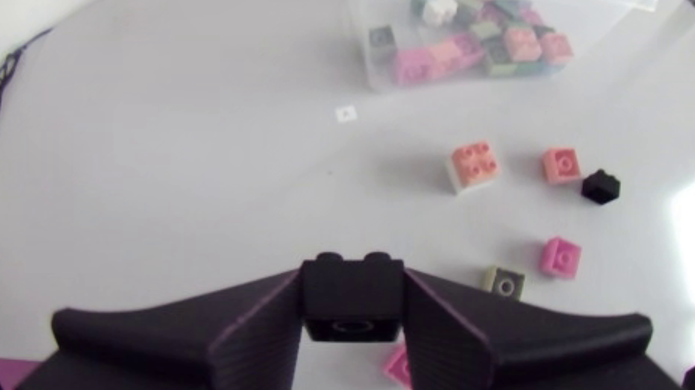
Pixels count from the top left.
Tell me the distance between the camera and point (160, 34). [metres] Tell me briefly. 0.372 m, roughly.
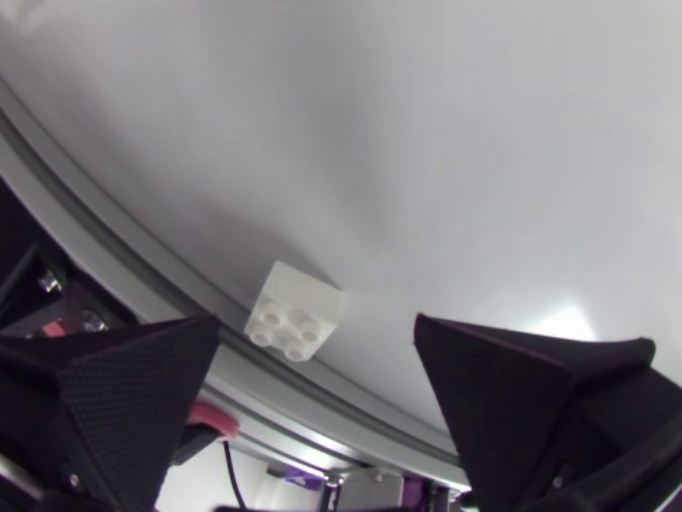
Tell me the distance between the camera and point (382, 41). [metres] Tell me briefly. 0.076 m, roughly.
